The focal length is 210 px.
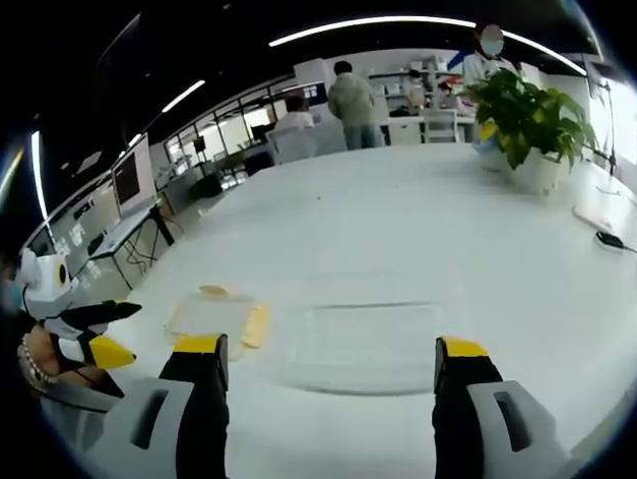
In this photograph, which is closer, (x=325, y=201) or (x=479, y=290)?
(x=479, y=290)

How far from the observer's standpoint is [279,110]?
4.620 meters

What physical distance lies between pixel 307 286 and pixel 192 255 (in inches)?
14.48

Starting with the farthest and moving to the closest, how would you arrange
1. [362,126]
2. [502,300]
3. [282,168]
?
[362,126] > [282,168] > [502,300]

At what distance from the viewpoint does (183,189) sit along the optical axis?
4.413 meters

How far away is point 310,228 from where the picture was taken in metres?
0.450

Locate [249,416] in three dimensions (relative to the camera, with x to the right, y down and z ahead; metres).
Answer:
(-0.074, 0.181, 0.158)

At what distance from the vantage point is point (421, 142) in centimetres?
251.2

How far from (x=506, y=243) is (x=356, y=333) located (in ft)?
0.944

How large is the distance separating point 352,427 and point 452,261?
25.2cm

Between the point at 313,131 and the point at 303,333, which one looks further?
the point at 313,131

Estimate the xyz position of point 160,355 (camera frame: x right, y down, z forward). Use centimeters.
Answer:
(-25.9, 18.4, 23.9)

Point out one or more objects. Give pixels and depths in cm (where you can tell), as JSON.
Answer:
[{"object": "potted plant", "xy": [524, 124]}, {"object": "container", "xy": [210, 315], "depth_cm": 29.7}, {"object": "beaded bracelet", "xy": [33, 365]}, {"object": "lid", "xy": [365, 346], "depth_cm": 20.5}]

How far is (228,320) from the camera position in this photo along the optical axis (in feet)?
0.925

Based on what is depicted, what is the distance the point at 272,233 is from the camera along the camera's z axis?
475mm

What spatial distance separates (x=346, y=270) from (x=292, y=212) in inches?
11.01

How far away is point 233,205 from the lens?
2.469 ft

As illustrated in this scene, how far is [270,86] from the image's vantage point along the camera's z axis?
14.460 feet
